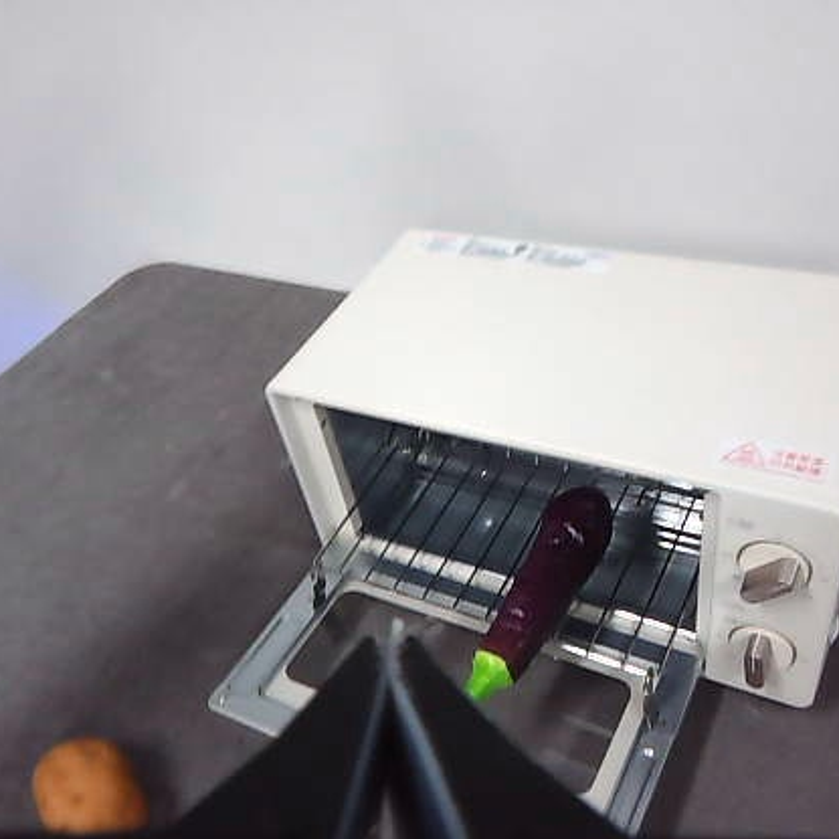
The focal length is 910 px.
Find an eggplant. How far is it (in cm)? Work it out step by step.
Pixel: (575, 526)
Endpoints: (513, 582), (566, 608)
Apparent span = √((566 − 513)² + (608 − 582)²) = 59 px
Real span ≈ 3.6 cm
Distance from the camera = focal length × real span / apparent span = 910 × 3.6 / 59 = 55.5 cm
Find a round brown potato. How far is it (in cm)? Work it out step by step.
Pixel: (85, 787)
Endpoints: (33, 785), (138, 785)
Apparent span = 138 − 33 = 105 px
Real span ≈ 6.7 cm
Distance from the camera = focal length × real span / apparent span = 910 × 6.7 / 105 = 58.1 cm
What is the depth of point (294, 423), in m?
0.62
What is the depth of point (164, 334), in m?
1.05
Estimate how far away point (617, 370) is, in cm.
55.1
